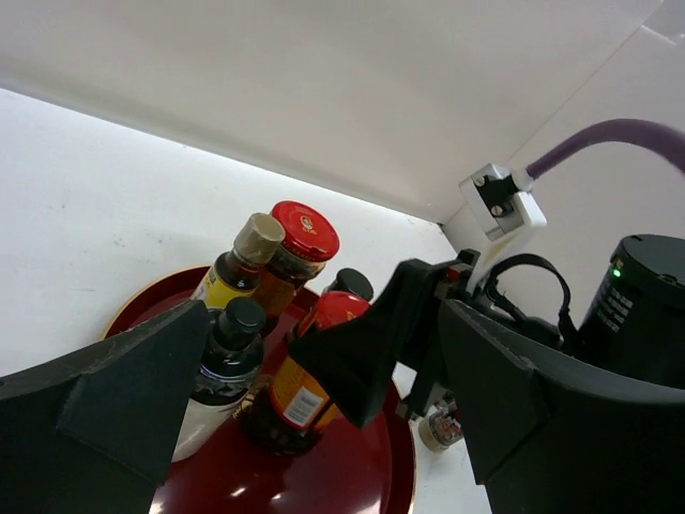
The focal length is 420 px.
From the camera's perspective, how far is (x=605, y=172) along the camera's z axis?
2.423ft

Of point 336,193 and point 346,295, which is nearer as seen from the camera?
point 346,295

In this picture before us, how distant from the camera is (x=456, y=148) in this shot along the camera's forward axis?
810 mm

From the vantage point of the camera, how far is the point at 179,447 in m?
0.280

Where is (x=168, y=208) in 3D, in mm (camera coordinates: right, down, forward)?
(-191, -63, 479)

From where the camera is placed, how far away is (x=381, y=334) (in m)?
0.237

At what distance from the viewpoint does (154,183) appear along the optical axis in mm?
493

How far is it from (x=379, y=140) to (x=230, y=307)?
1.882ft

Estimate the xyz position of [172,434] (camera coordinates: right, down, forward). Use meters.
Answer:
(-0.047, 0.050, 0.121)

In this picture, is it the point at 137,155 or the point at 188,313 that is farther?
the point at 137,155

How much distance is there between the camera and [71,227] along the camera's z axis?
386mm

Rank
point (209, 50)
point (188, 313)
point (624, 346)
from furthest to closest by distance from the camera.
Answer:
point (209, 50), point (624, 346), point (188, 313)

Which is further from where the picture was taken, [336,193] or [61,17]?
[336,193]

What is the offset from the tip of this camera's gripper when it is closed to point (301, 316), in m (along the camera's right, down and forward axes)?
(-0.033, 0.044, 0.328)

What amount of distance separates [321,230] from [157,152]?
0.302 m

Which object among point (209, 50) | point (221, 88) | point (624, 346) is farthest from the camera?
point (221, 88)

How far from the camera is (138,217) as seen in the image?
44.2cm

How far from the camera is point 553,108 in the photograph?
813mm

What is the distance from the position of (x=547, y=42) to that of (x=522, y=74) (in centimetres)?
5.8

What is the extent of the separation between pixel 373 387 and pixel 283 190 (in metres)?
0.472

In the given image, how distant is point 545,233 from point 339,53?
521mm

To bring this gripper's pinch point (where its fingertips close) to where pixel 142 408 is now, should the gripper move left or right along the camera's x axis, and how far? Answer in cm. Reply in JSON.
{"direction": "left", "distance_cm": 4.3}

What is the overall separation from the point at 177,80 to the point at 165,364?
536 millimetres

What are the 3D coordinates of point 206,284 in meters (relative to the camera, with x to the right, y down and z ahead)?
(-0.097, 0.016, 0.314)

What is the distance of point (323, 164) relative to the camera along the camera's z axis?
28.98 inches

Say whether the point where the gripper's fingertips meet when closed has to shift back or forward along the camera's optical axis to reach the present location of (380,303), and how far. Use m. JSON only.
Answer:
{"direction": "forward", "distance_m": 0.080}

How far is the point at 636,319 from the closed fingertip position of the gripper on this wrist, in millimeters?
132
